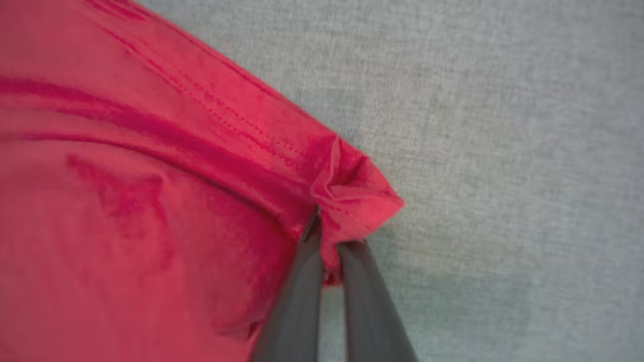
Tell me how far it is between the point at (x=494, y=102) and the point at (x=579, y=253). Use centimeters. Use a full sentence.

Going straight from the point at (x=494, y=102) to the point at (x=579, y=253) covers 7.1 cm.

Tell me how far it is between the point at (x=183, y=152) and the point at (x=254, y=54). Use centimeters. Use a full sentence.

Going straight from the point at (x=183, y=152) to the point at (x=254, y=54) covers 4.6 cm.

Tell me how far it is between the point at (x=342, y=59) and the point at (x=179, y=68). Use centimeters. Use a full sentence.

Going straight from the point at (x=342, y=59) to the point at (x=179, y=68) covers 6.1 cm.

Give me the depth of the point at (x=579, y=253). Use centimeters. Use a full sentence.

The range from the camera to the point at (x=579, y=253) is 9.3 cm.

Estimate how far from the lens the point at (x=494, y=102) is. Use centimeters. Use a full sentence.

The distance from the camera to the point at (x=494, y=102) is 8.6 cm.

